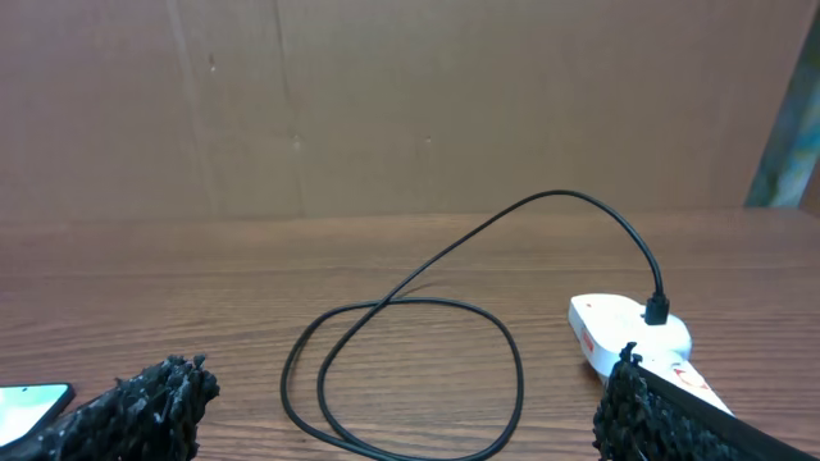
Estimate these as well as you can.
Input: Report the phone's offset above or below the gripper's aim line in the gripper frame.
Output: down: 18 cm
Input: Is the gripper currently to the right of the phone, so that it must move left?
Output: yes
Input: How far forward must the end effector still travel before its fingertips draw even with the phone?
Output: 16 cm
